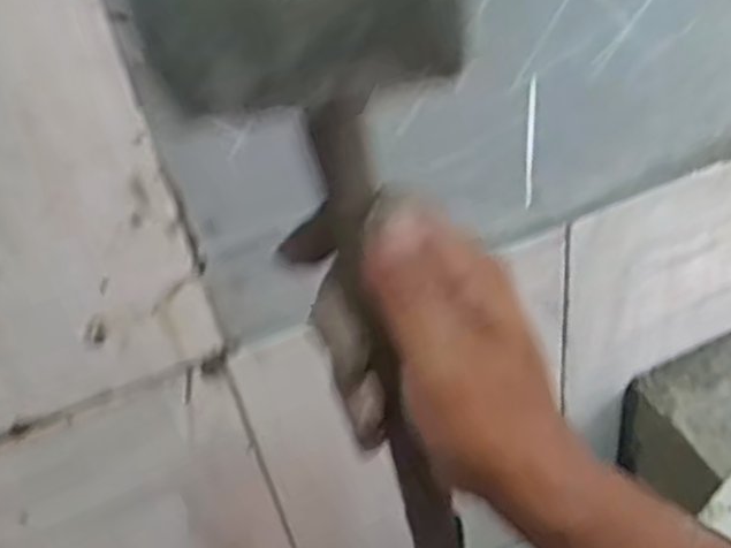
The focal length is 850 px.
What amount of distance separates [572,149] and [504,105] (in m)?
0.071

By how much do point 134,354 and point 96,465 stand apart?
0.283ft

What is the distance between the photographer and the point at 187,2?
23.9cm

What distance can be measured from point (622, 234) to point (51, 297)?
0.397 m

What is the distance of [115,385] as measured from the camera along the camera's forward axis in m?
0.522

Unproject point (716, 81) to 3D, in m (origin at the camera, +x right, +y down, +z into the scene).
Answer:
(0.262, -0.144, 0.613)

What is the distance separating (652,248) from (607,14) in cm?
20.5

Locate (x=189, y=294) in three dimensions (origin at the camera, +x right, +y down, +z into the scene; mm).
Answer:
(-94, 13, 508)

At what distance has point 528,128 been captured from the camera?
1.832 ft

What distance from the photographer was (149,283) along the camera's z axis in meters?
0.493

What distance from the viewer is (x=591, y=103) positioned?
0.572 m

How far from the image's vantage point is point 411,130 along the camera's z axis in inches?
20.44

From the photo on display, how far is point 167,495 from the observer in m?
0.581

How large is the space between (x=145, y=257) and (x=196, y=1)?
0.261 metres

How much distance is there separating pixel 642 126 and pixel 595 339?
18.2cm

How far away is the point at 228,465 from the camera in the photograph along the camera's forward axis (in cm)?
58.9

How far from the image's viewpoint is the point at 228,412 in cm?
56.8

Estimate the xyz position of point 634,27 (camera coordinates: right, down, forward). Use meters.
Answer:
(0.179, -0.162, 0.556)
